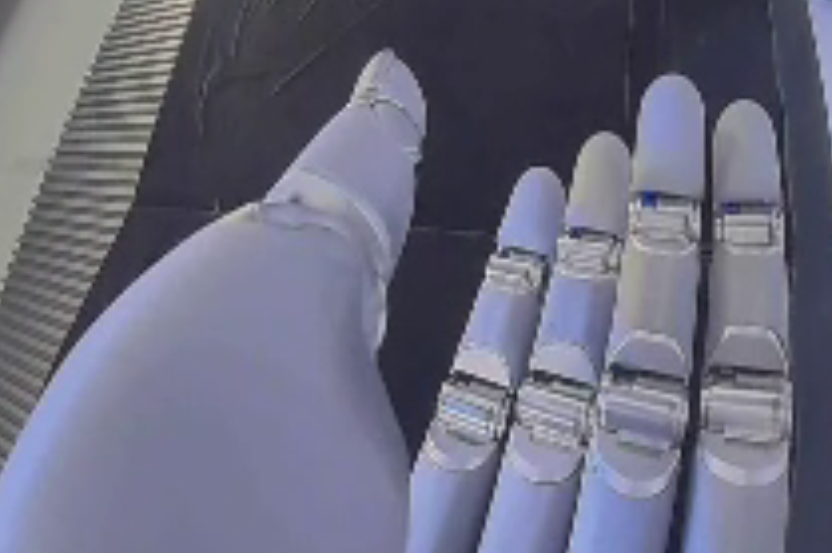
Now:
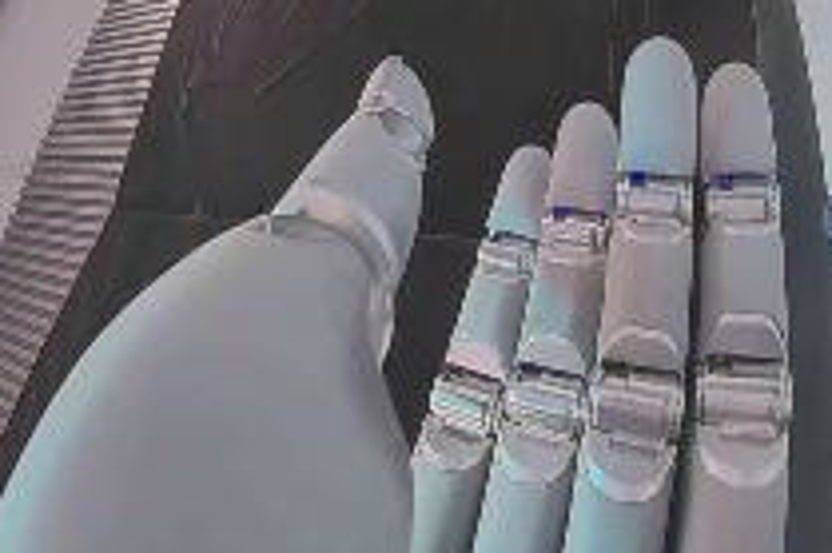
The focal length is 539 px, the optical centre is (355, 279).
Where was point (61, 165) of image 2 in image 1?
[80, 160]
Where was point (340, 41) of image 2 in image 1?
[356, 39]
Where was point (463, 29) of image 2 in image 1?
[481, 26]
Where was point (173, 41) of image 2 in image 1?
[190, 38]
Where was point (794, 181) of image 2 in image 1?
[806, 187]
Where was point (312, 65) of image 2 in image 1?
[330, 61]
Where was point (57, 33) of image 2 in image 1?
[74, 30]
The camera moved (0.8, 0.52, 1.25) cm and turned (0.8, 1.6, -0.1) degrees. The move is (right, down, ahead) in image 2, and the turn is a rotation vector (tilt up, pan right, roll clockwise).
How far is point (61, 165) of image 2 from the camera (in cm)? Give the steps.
Same point in image 1: (80, 160)
Lens distortion: too large to triangulate
Estimated depth: about 151.9 cm
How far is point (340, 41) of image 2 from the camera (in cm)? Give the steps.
Same point in image 1: (356, 39)
Lens distortion: too large to triangulate
Estimated depth: about 104.2 cm
